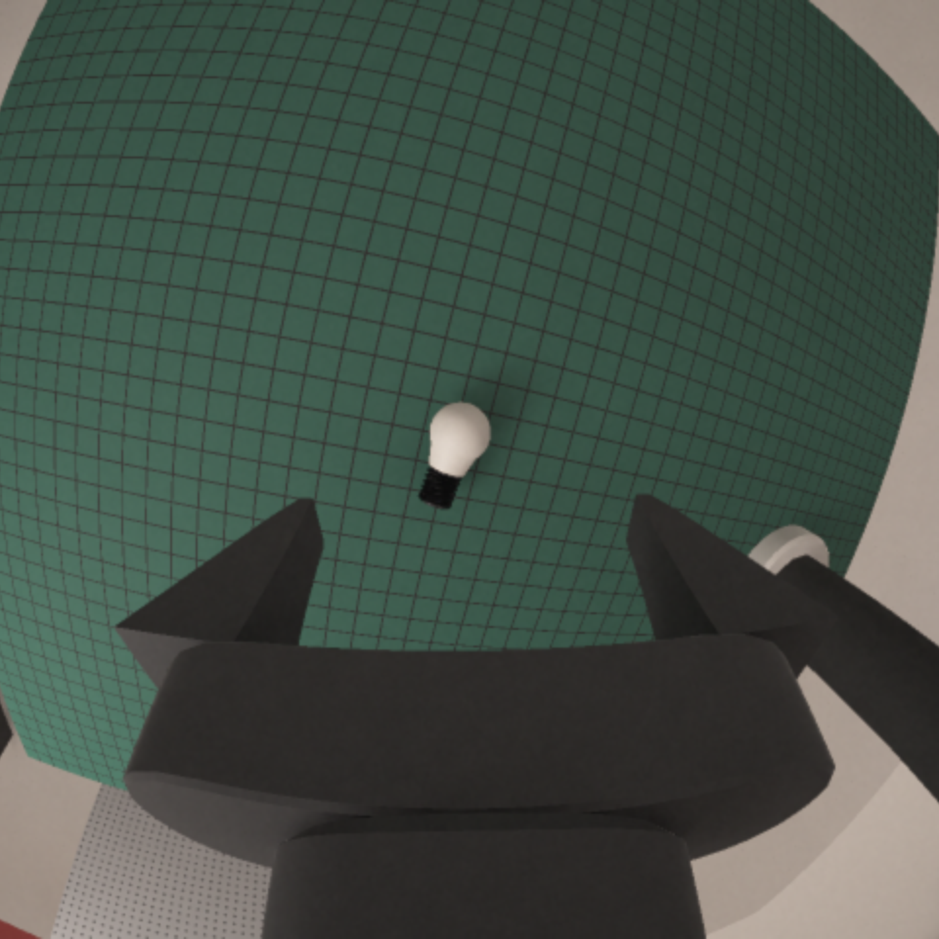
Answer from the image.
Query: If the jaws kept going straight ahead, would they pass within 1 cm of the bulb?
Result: No
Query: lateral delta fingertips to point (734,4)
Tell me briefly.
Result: Should be 16.5 cm to the right.
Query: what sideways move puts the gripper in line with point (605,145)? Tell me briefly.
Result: Just about 6.6 cm to the right.
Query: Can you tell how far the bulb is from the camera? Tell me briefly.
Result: 21.2 cm from the camera.
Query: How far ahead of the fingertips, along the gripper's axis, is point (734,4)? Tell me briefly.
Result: 20.4 cm ahead.
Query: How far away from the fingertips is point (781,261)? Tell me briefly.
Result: Around 25.6 cm to point (781,261).
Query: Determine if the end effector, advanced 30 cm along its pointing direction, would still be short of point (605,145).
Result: No
